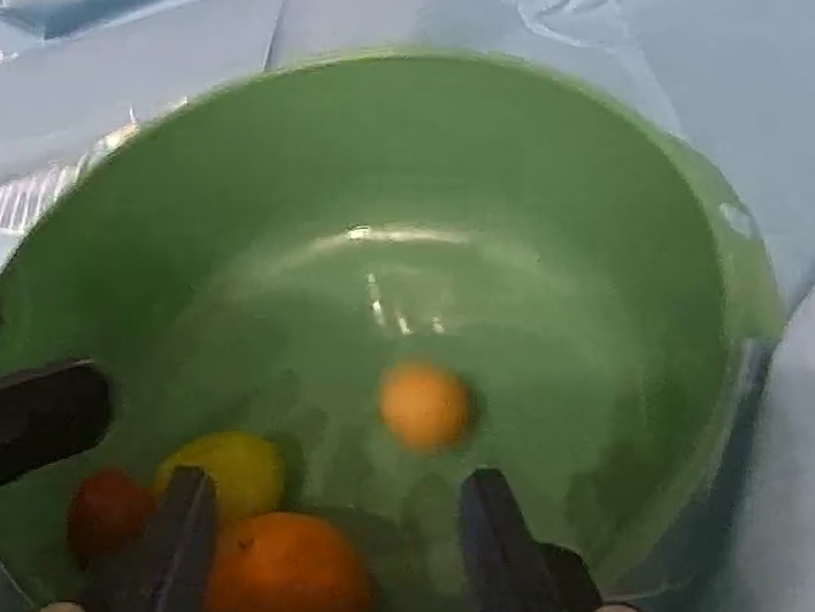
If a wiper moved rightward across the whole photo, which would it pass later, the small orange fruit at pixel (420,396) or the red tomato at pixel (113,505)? the small orange fruit
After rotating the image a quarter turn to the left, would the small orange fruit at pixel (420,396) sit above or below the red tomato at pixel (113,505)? above
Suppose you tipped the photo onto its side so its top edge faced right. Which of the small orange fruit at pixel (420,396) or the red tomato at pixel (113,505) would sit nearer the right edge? the small orange fruit
